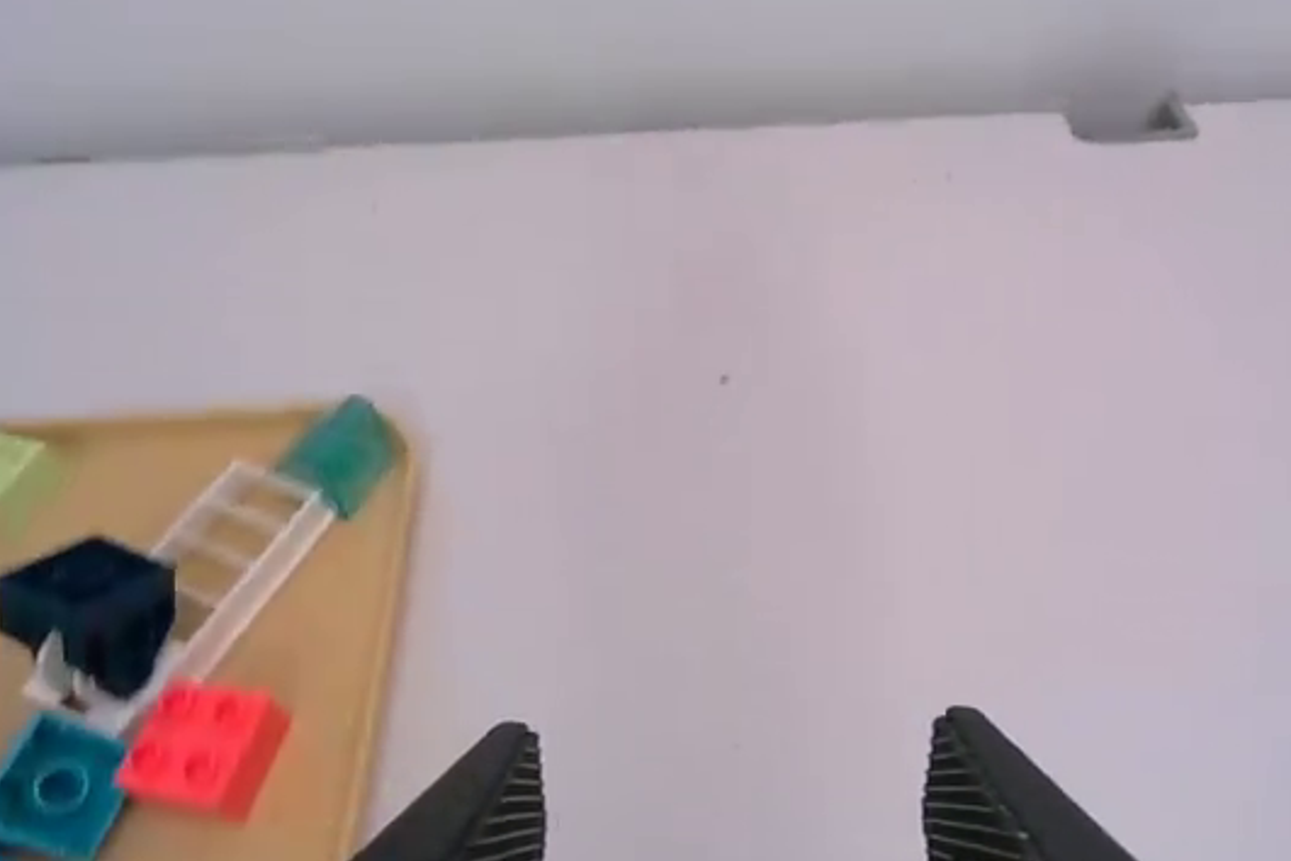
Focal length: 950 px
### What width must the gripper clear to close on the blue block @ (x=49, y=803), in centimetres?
3.2 cm

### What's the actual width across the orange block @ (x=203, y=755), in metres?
0.037 m

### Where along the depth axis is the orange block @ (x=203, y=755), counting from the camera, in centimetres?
26.8 cm

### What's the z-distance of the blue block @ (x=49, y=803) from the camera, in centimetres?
25.9 cm

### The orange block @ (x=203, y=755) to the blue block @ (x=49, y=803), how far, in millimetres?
40 mm

